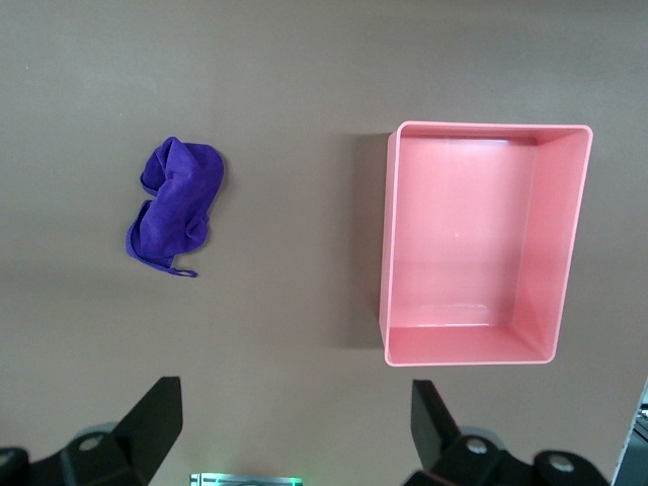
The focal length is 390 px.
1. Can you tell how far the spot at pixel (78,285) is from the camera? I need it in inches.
23
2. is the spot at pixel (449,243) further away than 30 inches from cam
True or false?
False.
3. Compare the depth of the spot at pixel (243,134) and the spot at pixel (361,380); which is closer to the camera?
spot at pixel (243,134)
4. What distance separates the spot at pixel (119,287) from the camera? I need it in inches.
23
